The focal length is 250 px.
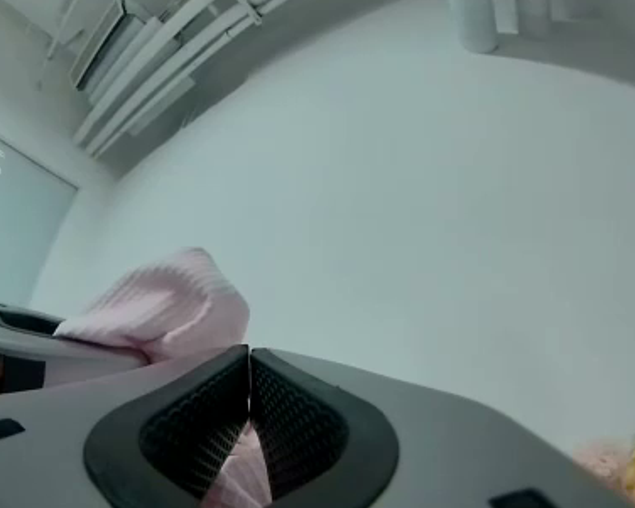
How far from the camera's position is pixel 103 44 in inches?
36.84

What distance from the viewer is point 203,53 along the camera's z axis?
1099 millimetres

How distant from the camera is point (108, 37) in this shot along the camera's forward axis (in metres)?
0.91

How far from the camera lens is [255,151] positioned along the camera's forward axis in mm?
928

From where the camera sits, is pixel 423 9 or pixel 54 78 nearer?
pixel 423 9

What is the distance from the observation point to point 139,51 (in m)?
1.02

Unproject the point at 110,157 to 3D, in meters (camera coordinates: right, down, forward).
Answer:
(-1.913, -0.887, 1.766)

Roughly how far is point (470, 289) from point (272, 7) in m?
1.46

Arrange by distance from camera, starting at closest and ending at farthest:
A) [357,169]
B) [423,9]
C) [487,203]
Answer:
1. [487,203]
2. [357,169]
3. [423,9]

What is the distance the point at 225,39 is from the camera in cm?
104.9

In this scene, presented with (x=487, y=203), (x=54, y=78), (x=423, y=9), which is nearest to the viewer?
(x=487, y=203)

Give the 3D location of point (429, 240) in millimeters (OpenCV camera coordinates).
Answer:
(233, -24, 533)

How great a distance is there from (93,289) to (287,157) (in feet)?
4.79

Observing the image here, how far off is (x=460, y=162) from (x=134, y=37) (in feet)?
6.17

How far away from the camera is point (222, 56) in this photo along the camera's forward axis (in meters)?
1.41

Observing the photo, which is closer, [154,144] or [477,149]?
[477,149]

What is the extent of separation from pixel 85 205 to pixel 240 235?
1868 mm

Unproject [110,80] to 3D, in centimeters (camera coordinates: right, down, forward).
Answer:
(-137.8, -120.6, 112.8)

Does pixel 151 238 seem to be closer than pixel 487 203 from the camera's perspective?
No

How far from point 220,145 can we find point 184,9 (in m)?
0.84

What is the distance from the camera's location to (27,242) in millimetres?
1126

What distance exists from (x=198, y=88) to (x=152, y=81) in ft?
1.35

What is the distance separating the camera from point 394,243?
22.26 inches
